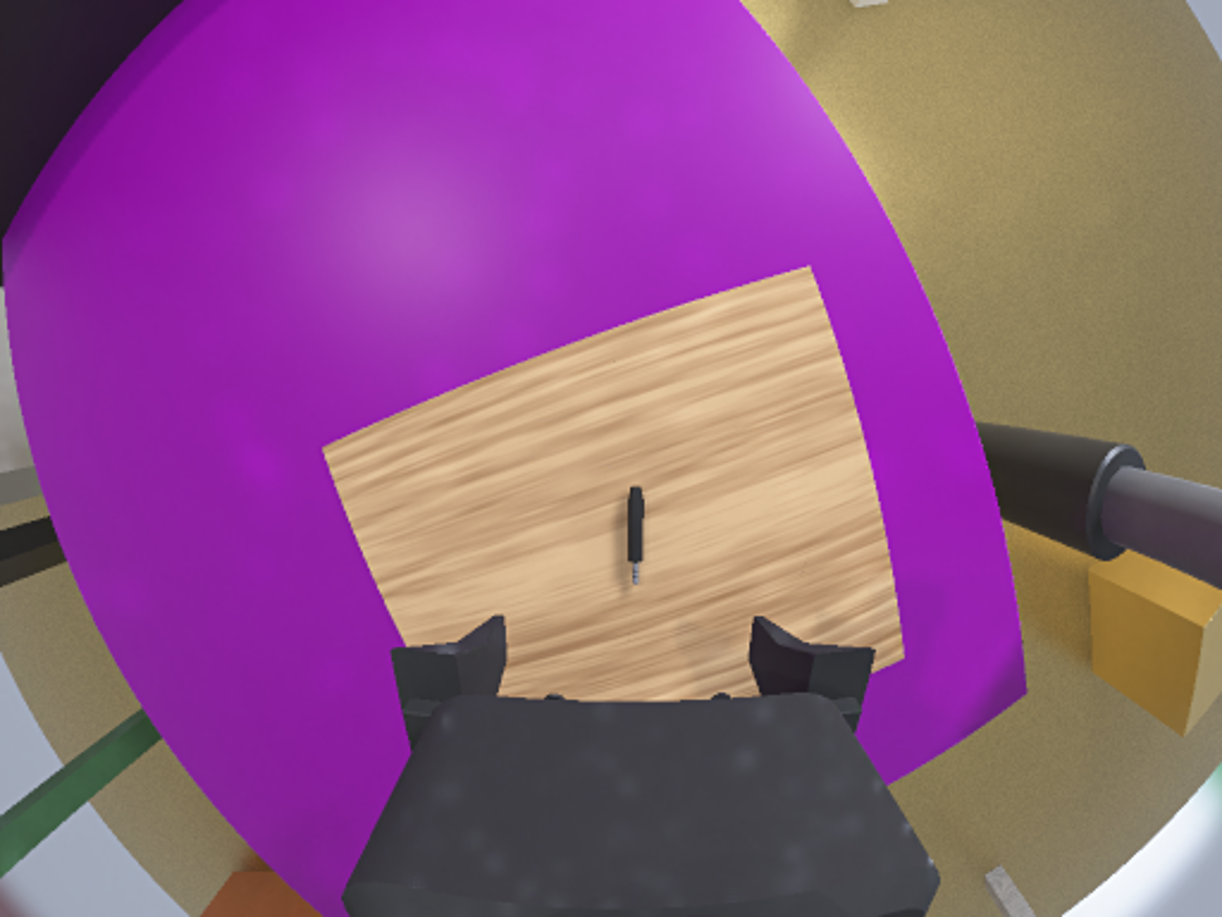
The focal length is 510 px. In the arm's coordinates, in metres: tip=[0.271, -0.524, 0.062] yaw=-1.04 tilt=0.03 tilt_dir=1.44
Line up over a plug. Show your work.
Plug: pixel (636, 531)
Spot straight below the gripper: (628, 532)
Offset right in the image ≈ 0.003 m
Offset up in the image ≈ 0.002 m
Image right, in the arm's axes = (cos(yaw), sin(yaw)) = (cos(-1.04), sin(-1.04)) = (0.506, -0.862)
Image up, in the arm's axes = (-sin(yaw), cos(yaw)) = (0.862, 0.506)
Move = offset right * image right + offset up * image up = 0.003 * (0.506, -0.862) + 0.002 * (0.862, 0.506) = (0.003, -0.002) m
Goal = tip + move = (0.271, -0.524) + (0.003, -0.002) = (0.274, -0.526) m
Distance to move = sqrt(0.003^2 + (-0.002)^2) = 0.004 m
Lined up before moving (within 0.02 m)? 0.004 < 0.02, so yes
